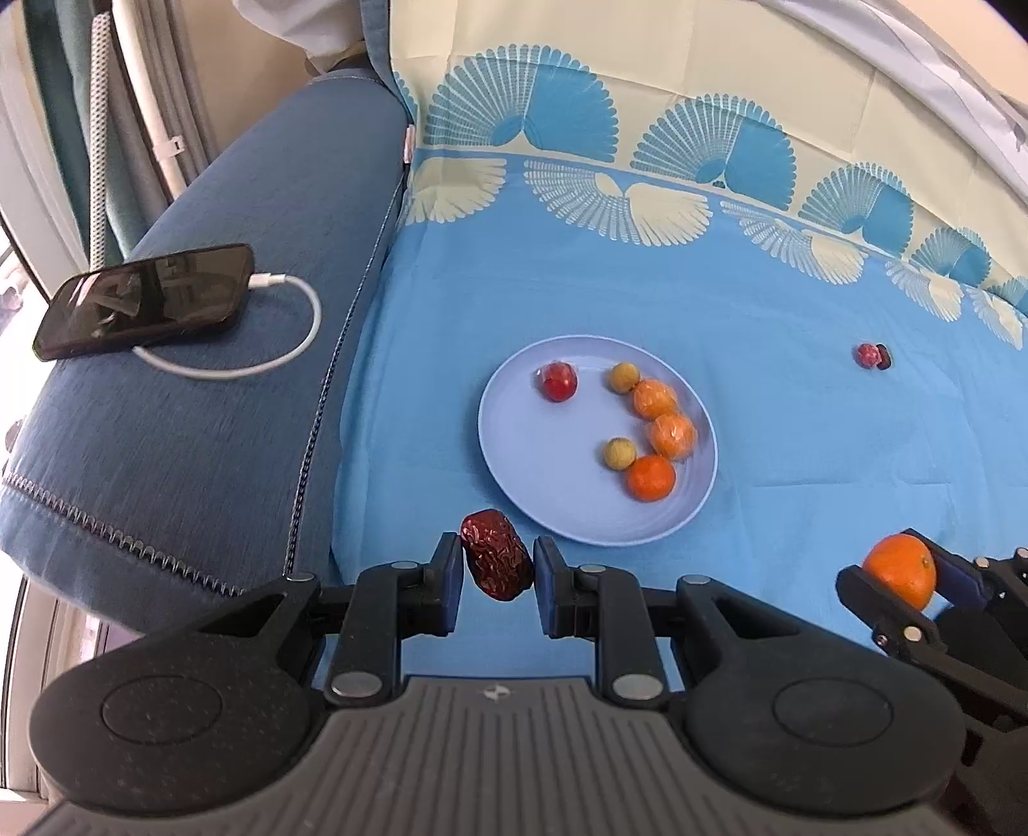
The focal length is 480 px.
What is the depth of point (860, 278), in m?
0.566
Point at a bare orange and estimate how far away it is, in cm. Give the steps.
Position in the image: (651, 476)
Edges: (632, 497), (668, 461)
Size in pixels = √((668 − 632)² + (497 − 461)²) = 51 px
True size ≈ 4.0 cm
Distance = focal length × true size ÷ size in pixels = 480 × 4.0 ÷ 51 = 37.6 cm
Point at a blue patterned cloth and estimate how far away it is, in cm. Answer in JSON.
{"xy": [804, 412], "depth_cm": 42.6}
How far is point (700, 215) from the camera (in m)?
0.596
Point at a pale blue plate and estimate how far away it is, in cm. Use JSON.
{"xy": [521, 451], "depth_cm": 37.8}
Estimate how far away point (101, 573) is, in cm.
16.2
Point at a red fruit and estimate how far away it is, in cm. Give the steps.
Position in the image: (558, 380)
Edges: (537, 388), (577, 375)
Size in pixels = √((577 − 537)² + (388 − 375)²) = 42 px
True size ≈ 3.5 cm
Distance = focal length × true size ÷ size in pixels = 480 × 3.5 ÷ 42 = 40.0 cm
